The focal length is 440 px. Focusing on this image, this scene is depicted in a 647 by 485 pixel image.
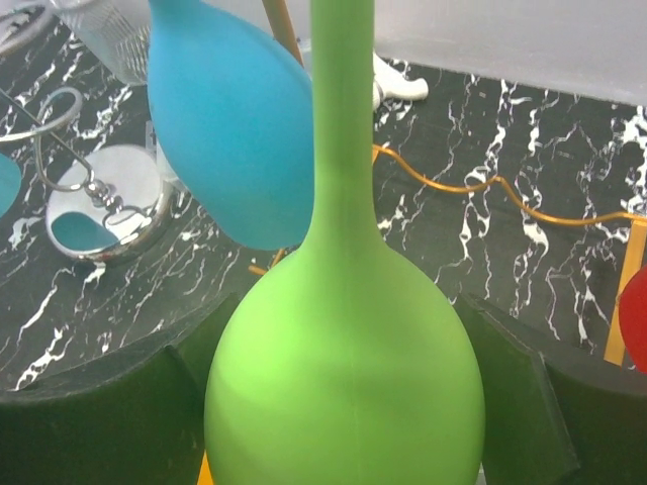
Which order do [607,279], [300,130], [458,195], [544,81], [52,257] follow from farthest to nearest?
[52,257]
[544,81]
[458,195]
[607,279]
[300,130]

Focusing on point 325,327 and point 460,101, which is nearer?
point 325,327

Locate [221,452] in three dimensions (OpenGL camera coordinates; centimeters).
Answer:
(-2.2, -4.6, -9.6)

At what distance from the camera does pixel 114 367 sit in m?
0.09

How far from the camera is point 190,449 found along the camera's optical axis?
0.338 ft

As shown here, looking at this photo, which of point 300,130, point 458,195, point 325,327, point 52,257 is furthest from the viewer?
point 52,257

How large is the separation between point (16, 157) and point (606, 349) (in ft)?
2.22

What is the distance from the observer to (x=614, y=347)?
0.31m

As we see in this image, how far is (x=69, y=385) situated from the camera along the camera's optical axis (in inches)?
2.90

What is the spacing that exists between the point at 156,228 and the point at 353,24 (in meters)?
0.44

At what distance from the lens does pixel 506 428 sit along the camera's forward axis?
91mm

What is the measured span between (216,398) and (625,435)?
78 millimetres

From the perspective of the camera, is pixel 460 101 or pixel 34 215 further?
pixel 34 215

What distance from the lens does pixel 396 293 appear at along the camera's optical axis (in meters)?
0.09

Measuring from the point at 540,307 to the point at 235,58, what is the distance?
12.50 inches

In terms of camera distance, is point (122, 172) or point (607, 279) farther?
point (122, 172)

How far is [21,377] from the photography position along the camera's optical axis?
43.5 cm

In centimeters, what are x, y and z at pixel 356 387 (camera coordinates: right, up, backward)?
(0.6, -2.8, -8.3)

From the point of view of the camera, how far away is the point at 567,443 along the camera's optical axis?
0.07 meters

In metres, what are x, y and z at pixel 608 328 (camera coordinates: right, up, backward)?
(0.234, -0.071, -0.342)

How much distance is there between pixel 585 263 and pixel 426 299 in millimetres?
341

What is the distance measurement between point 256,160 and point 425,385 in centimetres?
12.5

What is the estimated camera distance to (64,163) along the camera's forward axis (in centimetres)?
54.8
